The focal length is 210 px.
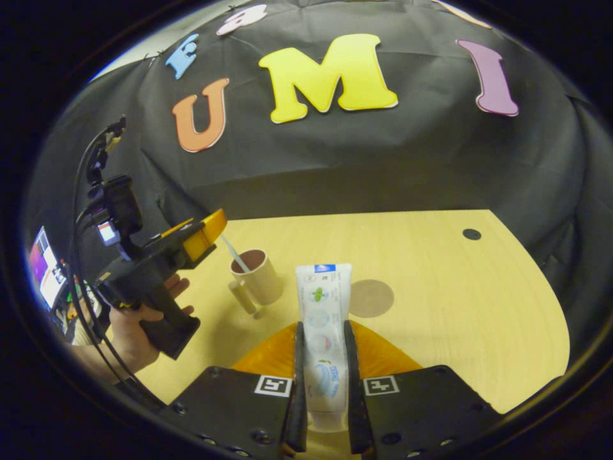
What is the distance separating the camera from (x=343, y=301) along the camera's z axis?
0.14m

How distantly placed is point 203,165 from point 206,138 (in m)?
0.12

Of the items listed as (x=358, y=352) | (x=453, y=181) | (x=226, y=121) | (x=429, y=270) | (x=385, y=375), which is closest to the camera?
(x=385, y=375)

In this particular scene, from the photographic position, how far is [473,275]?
0.29m

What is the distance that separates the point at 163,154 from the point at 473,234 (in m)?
1.21

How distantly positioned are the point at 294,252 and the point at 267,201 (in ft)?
0.85

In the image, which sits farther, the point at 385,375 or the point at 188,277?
the point at 188,277

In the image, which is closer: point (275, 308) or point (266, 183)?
point (275, 308)

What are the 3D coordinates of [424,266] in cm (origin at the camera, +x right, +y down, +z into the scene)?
(23.1, 8.1, 34.9)

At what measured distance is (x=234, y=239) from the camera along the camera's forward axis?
616mm

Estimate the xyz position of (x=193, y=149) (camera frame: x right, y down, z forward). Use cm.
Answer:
(-45.2, -35.9, 66.4)

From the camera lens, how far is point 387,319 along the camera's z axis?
0.27 metres

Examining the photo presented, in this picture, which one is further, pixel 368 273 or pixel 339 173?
pixel 339 173

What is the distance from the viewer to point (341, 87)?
0.41 metres

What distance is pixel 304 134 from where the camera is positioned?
52.0cm

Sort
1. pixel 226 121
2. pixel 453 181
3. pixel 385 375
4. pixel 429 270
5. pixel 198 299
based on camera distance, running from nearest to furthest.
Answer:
pixel 385 375 < pixel 429 270 < pixel 198 299 < pixel 453 181 < pixel 226 121

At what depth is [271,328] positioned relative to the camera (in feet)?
1.01

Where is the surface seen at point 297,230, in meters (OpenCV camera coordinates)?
(-0.025, 0.003, 0.579)

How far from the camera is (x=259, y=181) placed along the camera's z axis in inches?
24.67

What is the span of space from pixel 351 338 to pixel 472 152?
22.61 inches

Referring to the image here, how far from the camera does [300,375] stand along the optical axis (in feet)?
0.24

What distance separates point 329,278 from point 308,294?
2.2 centimetres

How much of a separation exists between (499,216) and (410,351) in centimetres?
57.1
